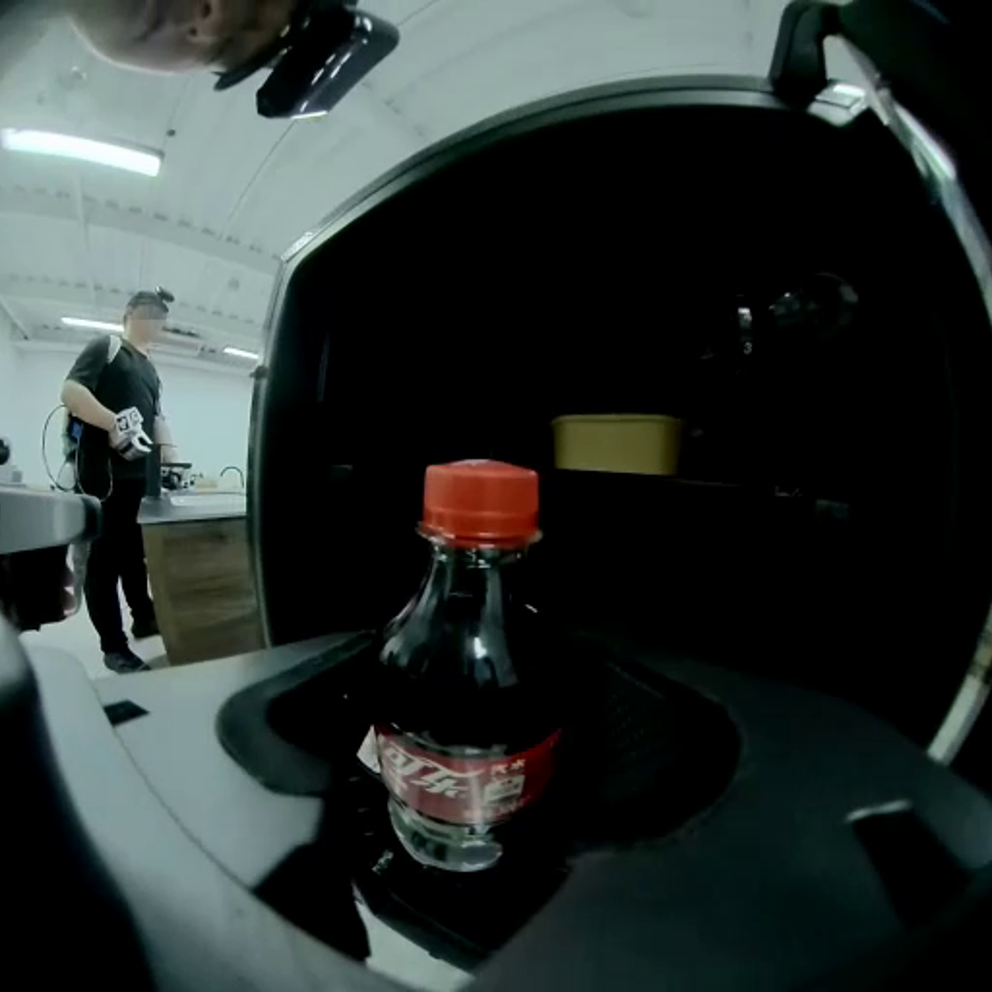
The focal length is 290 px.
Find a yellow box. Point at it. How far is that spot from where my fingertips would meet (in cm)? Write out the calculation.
Where the fingertips would meet: pixel (463, 626), depth ≈ 10.7 cm
Yellow box: pixel (619, 444), depth ≈ 20.2 cm
Forward = object depth - fingertip depth = 20.2 - 10.7 = 9.5 cm
Right of the fingertips ≈ 10.8 cm
Down from the fingertips ≈ -8.6 cm
Total distance = sqrt(forward^2 + right^2 + down^2) = sqrt(9.5^2 + 10.8^2 + (-8.6)^2) = 16.8 cm
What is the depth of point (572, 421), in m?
0.224
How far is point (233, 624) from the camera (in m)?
0.598
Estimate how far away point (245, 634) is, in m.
0.624
